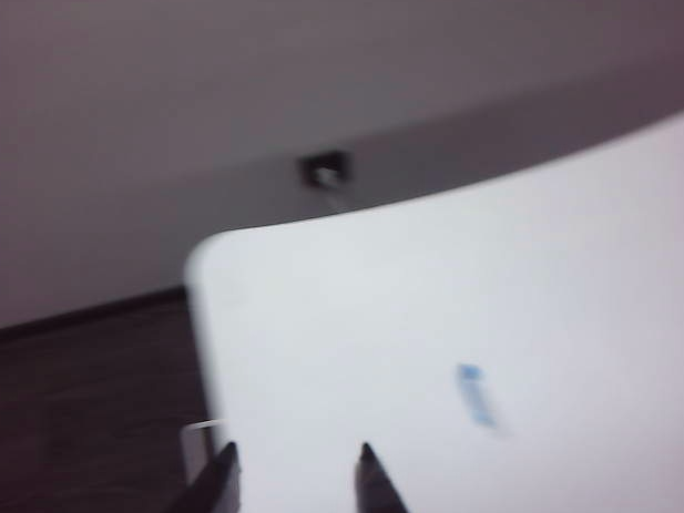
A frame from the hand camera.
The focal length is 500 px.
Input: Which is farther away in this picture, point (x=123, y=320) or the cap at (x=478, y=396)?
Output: point (x=123, y=320)
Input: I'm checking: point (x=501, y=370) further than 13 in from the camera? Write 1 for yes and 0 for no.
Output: 1
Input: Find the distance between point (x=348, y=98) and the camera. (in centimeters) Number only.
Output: 89.1
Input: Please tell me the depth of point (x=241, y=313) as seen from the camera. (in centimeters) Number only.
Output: 51.1
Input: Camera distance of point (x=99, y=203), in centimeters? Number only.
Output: 97.6
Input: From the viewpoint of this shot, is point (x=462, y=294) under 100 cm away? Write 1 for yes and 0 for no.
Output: 1
